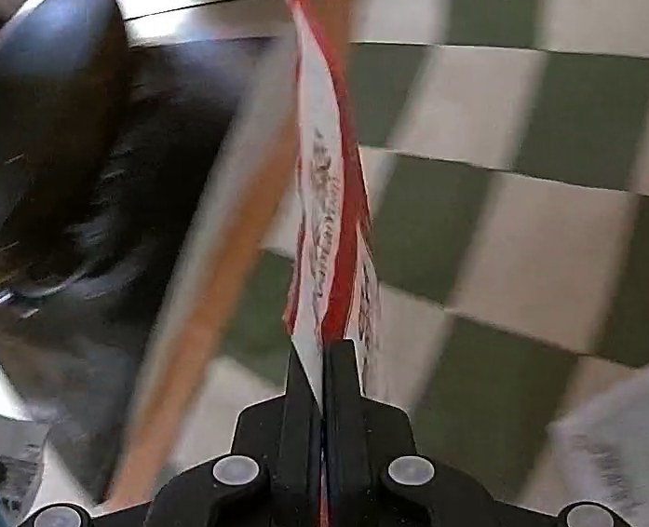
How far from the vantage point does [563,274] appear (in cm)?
25.7

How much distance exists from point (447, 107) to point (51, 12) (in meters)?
0.377

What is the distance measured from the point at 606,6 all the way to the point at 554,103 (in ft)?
0.231

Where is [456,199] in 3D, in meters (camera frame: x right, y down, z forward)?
(0.071, -0.034, 0.304)

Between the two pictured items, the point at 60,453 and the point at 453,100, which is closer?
the point at 453,100

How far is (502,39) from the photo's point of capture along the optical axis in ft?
1.037

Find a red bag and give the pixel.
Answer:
[331, 172]

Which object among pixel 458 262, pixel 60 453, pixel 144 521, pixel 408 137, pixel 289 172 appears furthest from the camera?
pixel 60 453

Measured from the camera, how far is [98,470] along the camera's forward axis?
413 mm

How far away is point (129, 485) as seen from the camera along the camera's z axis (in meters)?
0.386

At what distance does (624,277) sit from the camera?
239 mm

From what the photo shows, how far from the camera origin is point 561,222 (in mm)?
266

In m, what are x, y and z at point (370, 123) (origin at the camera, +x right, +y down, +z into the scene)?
(0.029, -0.089, 0.360)

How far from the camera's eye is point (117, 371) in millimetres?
433

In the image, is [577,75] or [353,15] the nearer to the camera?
[577,75]

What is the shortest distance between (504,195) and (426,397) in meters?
0.110

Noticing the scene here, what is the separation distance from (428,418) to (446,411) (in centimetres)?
1.0

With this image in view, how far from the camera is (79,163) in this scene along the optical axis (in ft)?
1.133
